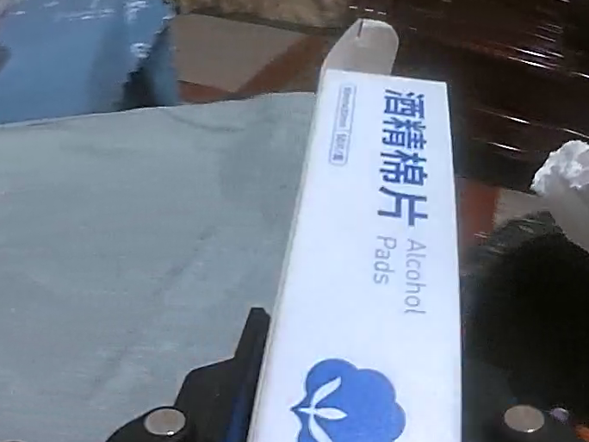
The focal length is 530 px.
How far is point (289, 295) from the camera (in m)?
0.085
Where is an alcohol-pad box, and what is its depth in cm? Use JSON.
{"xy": [376, 270], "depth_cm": 9.0}
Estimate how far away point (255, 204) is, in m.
0.407
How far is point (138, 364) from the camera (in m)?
0.290
